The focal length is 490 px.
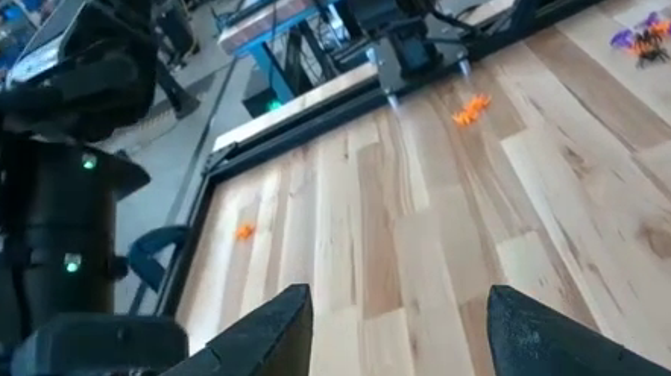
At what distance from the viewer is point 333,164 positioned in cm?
66.2

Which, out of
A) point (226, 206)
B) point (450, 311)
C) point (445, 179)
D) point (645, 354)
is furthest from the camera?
point (226, 206)

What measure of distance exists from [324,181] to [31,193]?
418 mm

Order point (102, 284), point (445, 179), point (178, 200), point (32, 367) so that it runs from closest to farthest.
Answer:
point (32, 367), point (102, 284), point (445, 179), point (178, 200)

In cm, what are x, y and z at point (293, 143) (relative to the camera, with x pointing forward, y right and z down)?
(76.0, -6.2, -6.7)

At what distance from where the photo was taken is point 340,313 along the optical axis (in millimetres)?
443

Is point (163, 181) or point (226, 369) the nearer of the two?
point (226, 369)

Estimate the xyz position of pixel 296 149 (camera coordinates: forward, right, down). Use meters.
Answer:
(0.753, -0.057, -0.057)

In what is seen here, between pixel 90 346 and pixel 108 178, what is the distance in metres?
0.12

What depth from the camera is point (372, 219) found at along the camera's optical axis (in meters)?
0.53

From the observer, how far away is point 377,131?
672 mm

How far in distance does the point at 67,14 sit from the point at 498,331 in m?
0.29

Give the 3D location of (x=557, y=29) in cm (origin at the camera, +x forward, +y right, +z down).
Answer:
(63.8, 28.9, -20.5)

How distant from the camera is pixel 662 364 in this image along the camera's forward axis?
0.901 ft

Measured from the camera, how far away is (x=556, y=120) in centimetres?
49.9

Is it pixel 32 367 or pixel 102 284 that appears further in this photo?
pixel 102 284

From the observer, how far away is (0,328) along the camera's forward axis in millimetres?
215

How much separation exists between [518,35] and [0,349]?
2.161ft

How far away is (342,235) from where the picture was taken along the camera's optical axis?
20.93 inches

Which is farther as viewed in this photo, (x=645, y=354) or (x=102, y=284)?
(x=645, y=354)

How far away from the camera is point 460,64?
672mm

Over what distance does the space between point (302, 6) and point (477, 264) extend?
147.7 cm

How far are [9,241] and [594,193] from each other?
40.5 centimetres
